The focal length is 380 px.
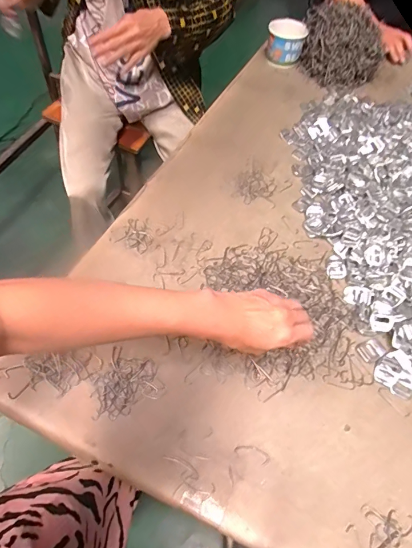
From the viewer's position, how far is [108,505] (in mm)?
572

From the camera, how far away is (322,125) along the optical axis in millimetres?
802

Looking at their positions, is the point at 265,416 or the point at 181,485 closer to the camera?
the point at 181,485

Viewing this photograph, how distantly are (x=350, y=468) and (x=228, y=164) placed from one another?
536mm

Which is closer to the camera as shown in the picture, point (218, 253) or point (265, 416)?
point (265, 416)

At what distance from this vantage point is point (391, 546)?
0.40 meters

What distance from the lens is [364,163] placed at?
2.263 feet

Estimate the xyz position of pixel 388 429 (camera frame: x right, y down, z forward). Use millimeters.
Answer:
(225, 193, 467)

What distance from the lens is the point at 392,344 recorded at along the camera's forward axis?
1.718 feet

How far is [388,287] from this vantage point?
56.0 cm

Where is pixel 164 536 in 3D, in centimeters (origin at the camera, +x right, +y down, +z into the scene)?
(-11.1, 70.8, 101.5)

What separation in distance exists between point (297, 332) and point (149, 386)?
19.7cm

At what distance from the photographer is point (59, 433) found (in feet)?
1.43

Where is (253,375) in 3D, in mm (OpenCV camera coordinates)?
(62, 132, 494)

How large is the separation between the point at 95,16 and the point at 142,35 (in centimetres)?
26.3

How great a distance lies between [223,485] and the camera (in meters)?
0.42

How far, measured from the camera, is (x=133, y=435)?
44.0 centimetres

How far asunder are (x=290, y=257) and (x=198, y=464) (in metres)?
0.34

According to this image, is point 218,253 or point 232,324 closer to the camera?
point 232,324

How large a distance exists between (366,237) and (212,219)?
0.25m

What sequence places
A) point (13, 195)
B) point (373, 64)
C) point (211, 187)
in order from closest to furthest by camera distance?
point (211, 187), point (373, 64), point (13, 195)

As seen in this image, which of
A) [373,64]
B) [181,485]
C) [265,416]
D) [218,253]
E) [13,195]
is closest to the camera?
[181,485]

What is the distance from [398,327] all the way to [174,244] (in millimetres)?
349
